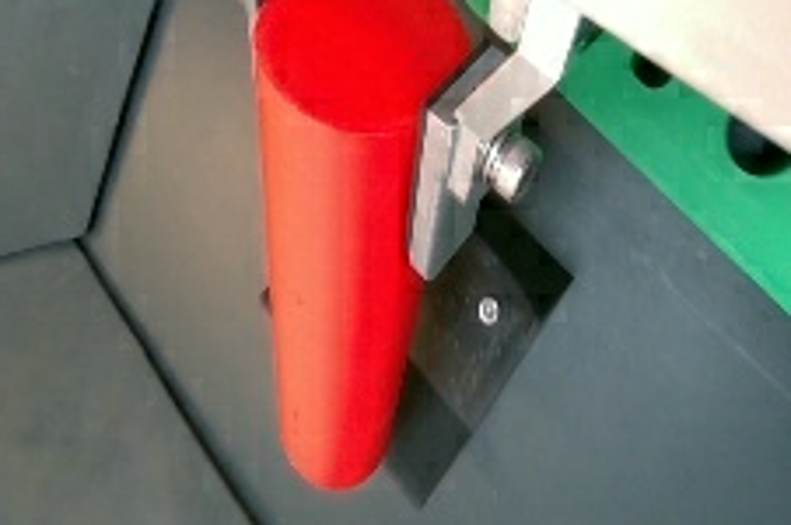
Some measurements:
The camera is 27.1 cm above the table.
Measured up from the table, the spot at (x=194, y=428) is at 0.0 cm.
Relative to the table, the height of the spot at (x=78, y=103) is 2.7 cm.
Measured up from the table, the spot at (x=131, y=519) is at 5.0 cm.
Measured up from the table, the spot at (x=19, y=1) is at 6.0 cm.
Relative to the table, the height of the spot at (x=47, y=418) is 5.9 cm.
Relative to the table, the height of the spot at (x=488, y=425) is 0.0 cm.
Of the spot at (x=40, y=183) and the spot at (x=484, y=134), the spot at (x=484, y=134) is higher.
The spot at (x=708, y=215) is 5.0 cm above the table.
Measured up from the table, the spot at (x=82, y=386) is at 3.9 cm.
